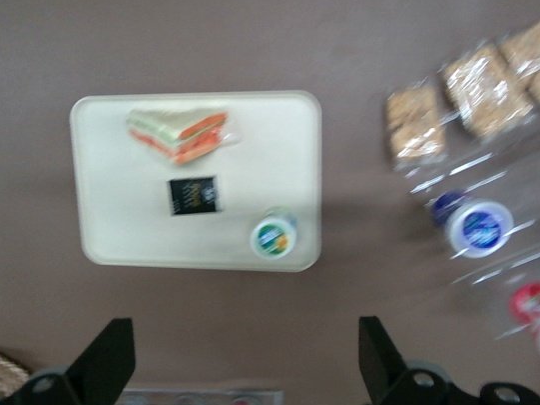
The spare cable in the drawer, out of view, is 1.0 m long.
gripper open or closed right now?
It's open, with the two fingers well apart.

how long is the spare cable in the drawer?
1.0 m

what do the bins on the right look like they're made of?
They look like clear plastic.

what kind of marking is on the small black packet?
light-coloured printed lettering

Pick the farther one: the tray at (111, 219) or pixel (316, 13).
The tray at (111, 219).

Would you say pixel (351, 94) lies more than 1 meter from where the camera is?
No.

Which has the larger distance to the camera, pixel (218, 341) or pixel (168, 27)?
Pixel (218, 341).

